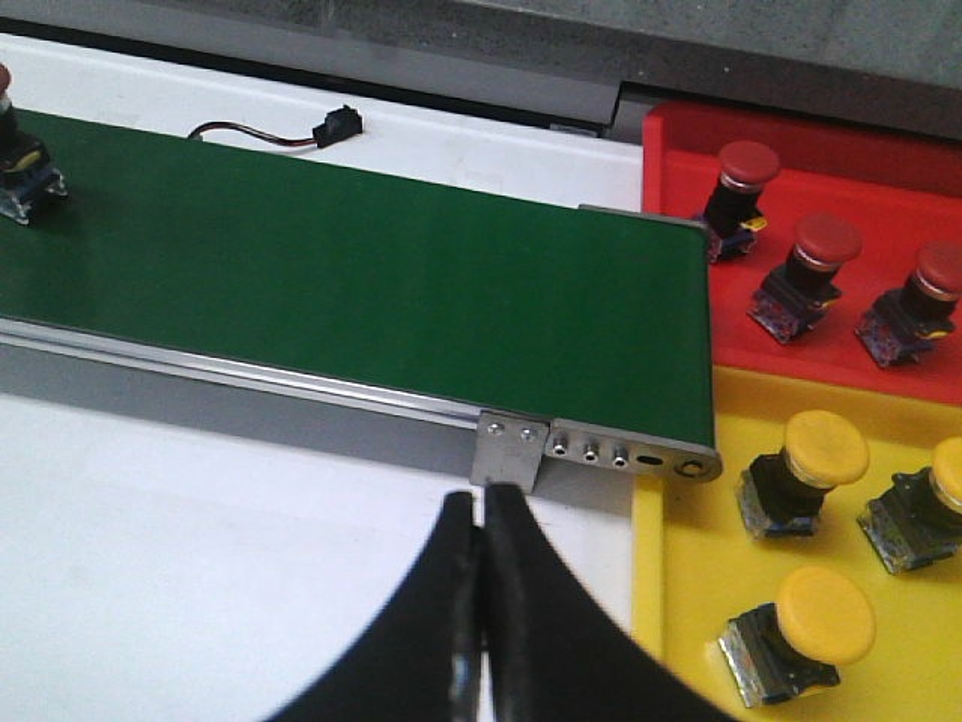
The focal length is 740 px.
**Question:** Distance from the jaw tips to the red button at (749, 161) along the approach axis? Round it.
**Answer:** ~38 centimetres

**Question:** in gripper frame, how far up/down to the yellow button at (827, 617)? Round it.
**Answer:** 13 centimetres down

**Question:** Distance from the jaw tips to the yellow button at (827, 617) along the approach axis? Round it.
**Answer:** ~13 centimetres

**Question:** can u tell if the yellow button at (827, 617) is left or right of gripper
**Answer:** right

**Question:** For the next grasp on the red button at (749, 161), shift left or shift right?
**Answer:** right

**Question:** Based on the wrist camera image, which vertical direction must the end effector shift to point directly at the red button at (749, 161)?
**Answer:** up

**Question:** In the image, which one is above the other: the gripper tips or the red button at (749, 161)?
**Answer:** the red button at (749, 161)

